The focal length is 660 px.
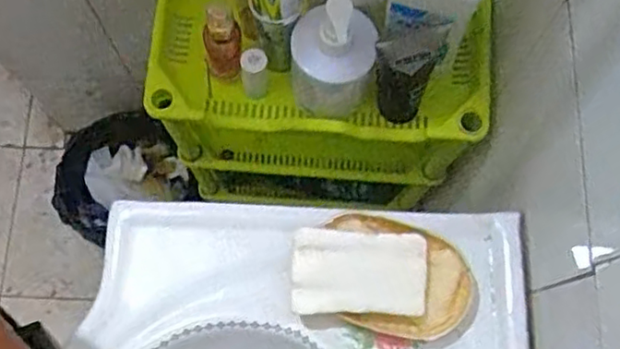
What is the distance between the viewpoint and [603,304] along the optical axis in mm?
517

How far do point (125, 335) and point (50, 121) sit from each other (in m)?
0.92

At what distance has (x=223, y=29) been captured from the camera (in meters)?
0.60

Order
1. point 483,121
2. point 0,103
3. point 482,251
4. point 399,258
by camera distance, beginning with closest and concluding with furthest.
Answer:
1. point 399,258
2. point 482,251
3. point 483,121
4. point 0,103

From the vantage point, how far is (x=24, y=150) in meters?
1.34

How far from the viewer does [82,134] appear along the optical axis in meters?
1.20

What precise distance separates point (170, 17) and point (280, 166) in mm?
243

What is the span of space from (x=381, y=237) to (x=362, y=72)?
173 mm

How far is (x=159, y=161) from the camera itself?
122.2 cm

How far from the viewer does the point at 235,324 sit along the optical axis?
0.53 meters

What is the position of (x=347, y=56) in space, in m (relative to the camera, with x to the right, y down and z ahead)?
(0.034, -0.106, 0.594)

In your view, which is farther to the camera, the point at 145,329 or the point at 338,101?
the point at 338,101

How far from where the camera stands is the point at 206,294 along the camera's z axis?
538mm

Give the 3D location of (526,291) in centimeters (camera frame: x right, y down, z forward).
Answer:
(18.0, 9.7, 54.6)

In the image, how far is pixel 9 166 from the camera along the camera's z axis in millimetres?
1343

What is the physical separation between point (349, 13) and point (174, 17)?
0.22 meters

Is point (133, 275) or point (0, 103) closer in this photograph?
point (133, 275)

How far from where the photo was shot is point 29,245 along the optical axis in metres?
1.34

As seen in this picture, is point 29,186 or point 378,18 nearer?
point 378,18

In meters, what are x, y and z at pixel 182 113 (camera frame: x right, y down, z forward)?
(-0.124, -0.060, 0.641)

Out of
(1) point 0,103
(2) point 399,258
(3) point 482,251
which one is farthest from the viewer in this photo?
(1) point 0,103

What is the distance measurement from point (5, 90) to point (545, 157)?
1.15 meters

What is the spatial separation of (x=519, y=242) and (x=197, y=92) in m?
0.37
